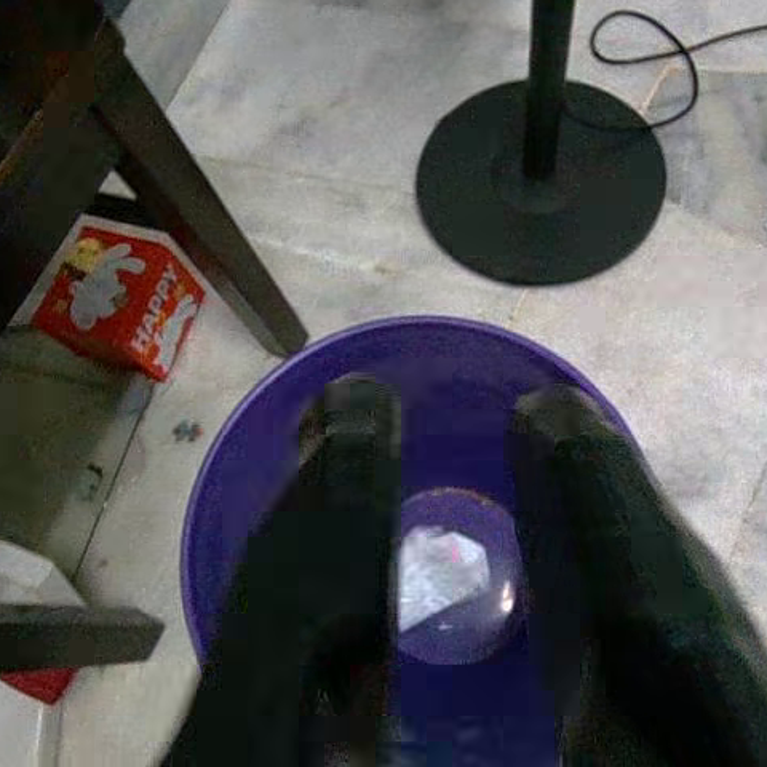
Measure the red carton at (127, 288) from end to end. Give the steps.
Physical size ≈ 14.1 cm
Edge pixels: (95, 357), (150, 241)
Size in the image = √((150 - 95)² + (357 - 241)²) = 128 px
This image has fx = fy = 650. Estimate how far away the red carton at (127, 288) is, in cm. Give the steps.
Depth = focal length × physical size / size in the image = 650 × 14.1 / 128 = 71.6 cm
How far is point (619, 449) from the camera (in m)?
0.075
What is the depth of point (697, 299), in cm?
69.9
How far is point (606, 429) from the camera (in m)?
0.080
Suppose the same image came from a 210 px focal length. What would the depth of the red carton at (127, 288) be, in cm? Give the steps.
Depth = focal length × physical size / size in the image = 210 × 14.1 / 128 = 23.1 cm
